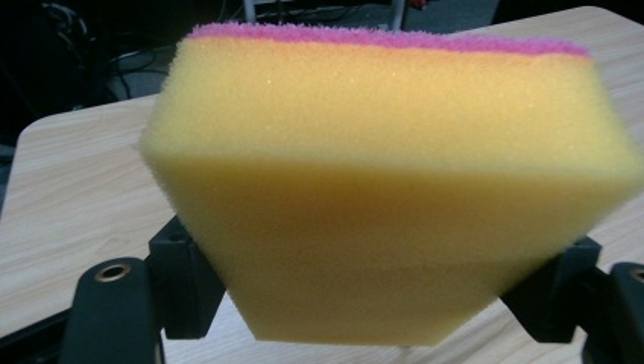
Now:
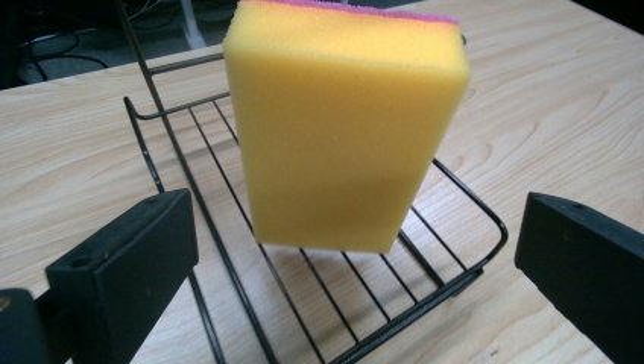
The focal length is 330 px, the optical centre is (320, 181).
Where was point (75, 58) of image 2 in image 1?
[152, 72]
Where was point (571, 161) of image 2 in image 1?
out of view
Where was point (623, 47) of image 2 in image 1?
out of view
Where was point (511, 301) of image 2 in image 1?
hidden
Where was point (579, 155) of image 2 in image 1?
out of view
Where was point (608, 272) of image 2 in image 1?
on the gripper
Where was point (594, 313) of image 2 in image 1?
on the gripper
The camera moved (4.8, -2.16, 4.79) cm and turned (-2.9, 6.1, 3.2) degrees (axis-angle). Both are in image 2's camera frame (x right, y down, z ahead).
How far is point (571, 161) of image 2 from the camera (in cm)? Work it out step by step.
Match in image 1: out of view, so can't triangulate
Depth ~ 27.7 cm
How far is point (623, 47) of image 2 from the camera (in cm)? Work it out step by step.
Match in image 1: out of view, so can't triangulate
Depth ~ 41.3 cm
